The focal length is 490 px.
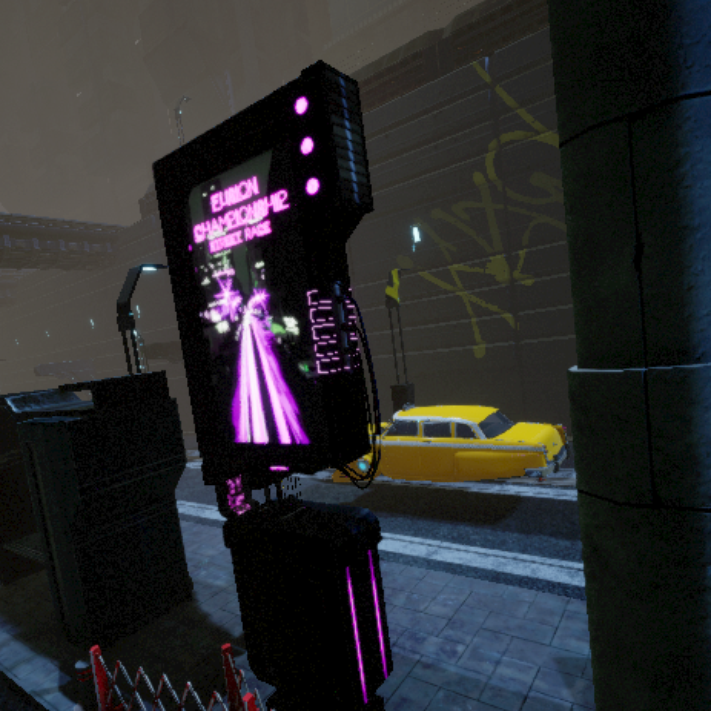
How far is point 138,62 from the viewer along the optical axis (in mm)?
48646

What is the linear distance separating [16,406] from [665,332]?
29.1 ft

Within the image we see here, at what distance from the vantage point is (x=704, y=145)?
2275 mm

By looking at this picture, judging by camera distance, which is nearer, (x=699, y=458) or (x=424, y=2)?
(x=699, y=458)

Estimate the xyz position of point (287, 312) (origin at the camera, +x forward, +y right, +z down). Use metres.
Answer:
(4.49, -0.63, -0.38)

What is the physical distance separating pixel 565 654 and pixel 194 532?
8.10 metres

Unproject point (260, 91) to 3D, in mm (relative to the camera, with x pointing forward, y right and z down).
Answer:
(41669, -8008, -21500)

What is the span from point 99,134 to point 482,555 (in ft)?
176

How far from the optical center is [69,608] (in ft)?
21.6

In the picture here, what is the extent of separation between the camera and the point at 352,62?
38274mm

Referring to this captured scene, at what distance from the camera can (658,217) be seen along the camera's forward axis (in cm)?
234

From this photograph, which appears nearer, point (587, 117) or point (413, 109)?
point (587, 117)

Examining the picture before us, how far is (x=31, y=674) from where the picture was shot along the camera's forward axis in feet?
19.9

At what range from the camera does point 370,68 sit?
1940 cm

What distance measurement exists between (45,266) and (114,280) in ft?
12.4

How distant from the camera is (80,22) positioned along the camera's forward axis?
154 feet

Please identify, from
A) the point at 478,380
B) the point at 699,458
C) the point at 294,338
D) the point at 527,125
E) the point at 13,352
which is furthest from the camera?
the point at 13,352

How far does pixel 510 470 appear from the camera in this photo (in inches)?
368

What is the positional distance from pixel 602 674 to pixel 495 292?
585 inches

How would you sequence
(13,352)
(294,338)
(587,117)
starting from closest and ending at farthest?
(587,117), (294,338), (13,352)

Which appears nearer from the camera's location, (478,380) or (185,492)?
(185,492)

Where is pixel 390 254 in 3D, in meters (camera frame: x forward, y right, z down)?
(18.89, 1.24, -3.69)

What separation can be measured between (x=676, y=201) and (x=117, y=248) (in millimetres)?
30538
